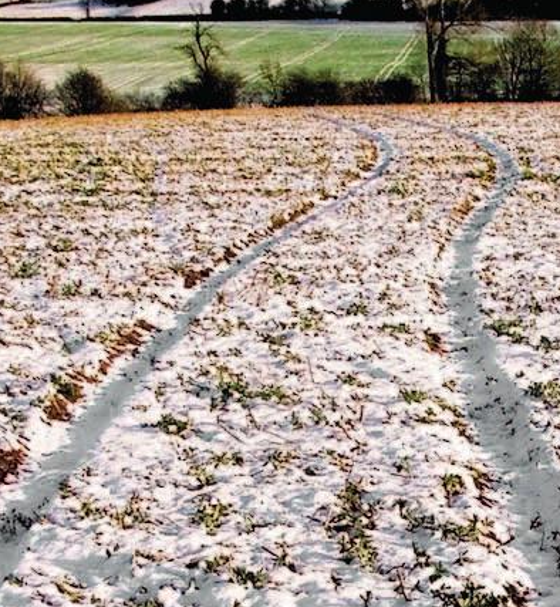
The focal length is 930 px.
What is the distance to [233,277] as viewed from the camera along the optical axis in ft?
63.3

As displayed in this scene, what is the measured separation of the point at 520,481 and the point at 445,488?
983mm

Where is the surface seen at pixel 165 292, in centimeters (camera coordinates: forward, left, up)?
(1842, 217, 18)

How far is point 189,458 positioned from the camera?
37.0 feet

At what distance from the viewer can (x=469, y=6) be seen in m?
79.0

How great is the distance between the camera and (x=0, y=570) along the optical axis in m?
9.26

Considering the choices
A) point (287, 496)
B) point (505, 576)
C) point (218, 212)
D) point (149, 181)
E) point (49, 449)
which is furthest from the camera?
point (149, 181)

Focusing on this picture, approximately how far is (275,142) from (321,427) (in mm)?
29918

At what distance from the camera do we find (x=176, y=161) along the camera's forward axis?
36148 millimetres

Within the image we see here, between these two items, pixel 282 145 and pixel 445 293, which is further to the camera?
pixel 282 145

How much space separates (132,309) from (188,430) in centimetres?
562

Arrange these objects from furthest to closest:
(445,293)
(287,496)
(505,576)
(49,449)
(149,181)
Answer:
1. (149,181)
2. (445,293)
3. (49,449)
4. (287,496)
5. (505,576)

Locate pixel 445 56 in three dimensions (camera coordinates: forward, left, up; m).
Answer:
(80.55, -14.01, 20.58)

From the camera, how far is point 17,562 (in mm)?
9282

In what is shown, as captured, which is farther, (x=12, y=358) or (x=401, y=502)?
(x=12, y=358)

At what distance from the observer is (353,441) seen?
11461mm

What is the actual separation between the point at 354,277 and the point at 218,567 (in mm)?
10598

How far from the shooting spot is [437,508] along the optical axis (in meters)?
9.62

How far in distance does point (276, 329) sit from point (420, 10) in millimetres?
67630

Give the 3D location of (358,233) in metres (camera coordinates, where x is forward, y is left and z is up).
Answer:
(22.71, -1.91, 1.65)

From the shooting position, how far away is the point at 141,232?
2379 centimetres

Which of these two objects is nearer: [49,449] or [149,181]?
[49,449]

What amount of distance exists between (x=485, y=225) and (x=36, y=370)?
13165 mm
